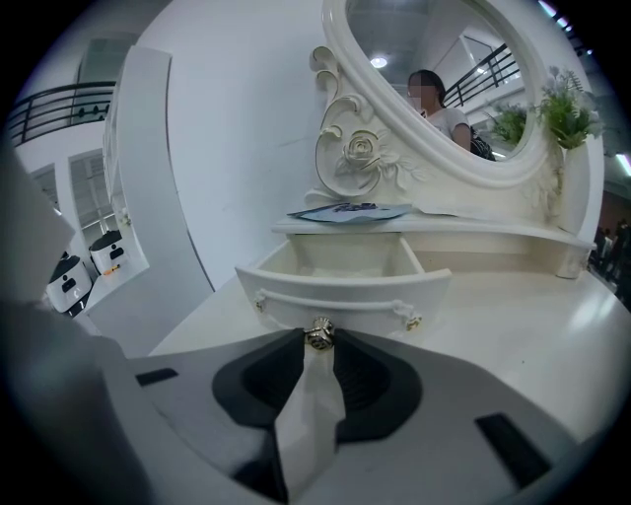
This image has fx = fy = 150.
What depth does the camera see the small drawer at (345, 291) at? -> 10.0 centimeters from the camera.
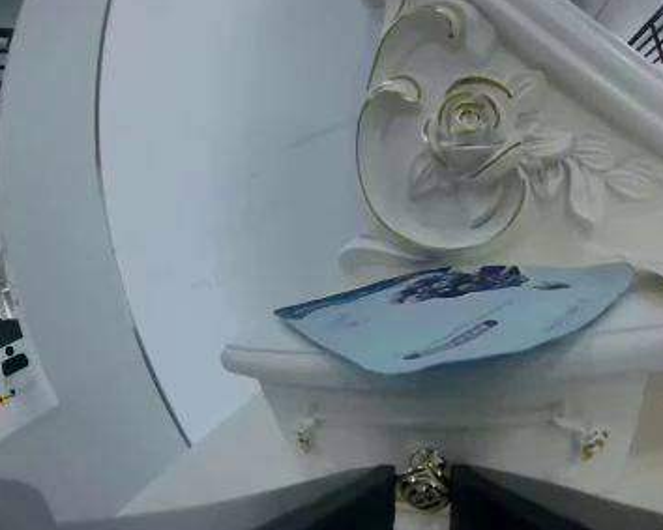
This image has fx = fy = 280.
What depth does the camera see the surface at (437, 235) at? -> 18.8 centimeters from the camera.
